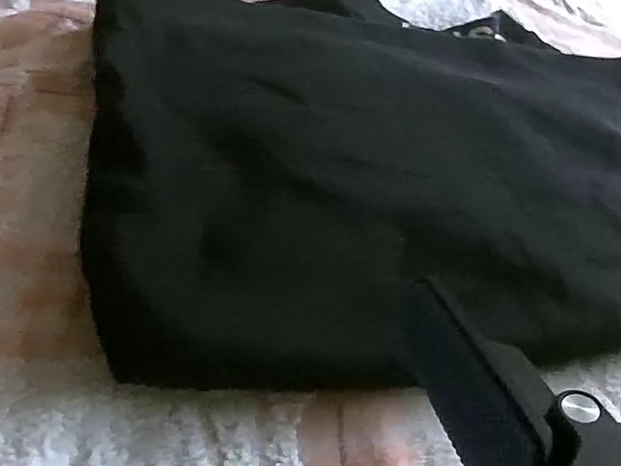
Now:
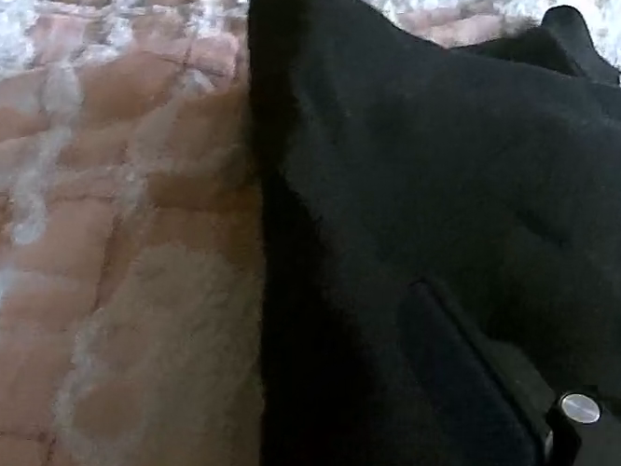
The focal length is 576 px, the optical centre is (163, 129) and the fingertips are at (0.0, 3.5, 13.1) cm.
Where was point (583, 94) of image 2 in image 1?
[348, 27]
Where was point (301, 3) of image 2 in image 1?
out of view
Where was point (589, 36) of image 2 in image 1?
out of view
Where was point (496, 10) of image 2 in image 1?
out of view
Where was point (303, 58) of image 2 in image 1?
out of view
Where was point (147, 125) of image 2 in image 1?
[31, 46]
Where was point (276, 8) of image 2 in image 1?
out of view
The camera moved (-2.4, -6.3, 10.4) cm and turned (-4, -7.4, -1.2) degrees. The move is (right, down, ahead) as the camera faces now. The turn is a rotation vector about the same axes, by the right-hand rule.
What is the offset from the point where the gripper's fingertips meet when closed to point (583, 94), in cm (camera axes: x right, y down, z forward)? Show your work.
Same point in image 1: (348, 27)
Lens distortion: too large to triangulate
Depth by eye ≈ 19.2 cm
Right of the camera ≈ 17.4 cm
Down from the camera ≈ -1.4 cm
From the fingertips = (right, down, depth) - fingertips = (17.4, -1.4, 19.2) - (0.0, 3.5, 13.1) = (17.4, -4.9, 6.1) cm
If I closed now, would that point be between the fingertips? no
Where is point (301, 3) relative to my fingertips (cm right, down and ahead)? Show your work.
Same point in image 1: out of view, so can't triangulate
Depth by eye ≈ 17.5 cm
Right of the camera ≈ 4.4 cm
Down from the camera ≈ -4.0 cm
From the fingertips = (right, down, depth) - fingertips = (4.4, -4.0, 17.5) - (0.0, 3.5, 13.1) = (4.4, -7.5, 4.4) cm
If I closed now, would that point be between the fingertips? no
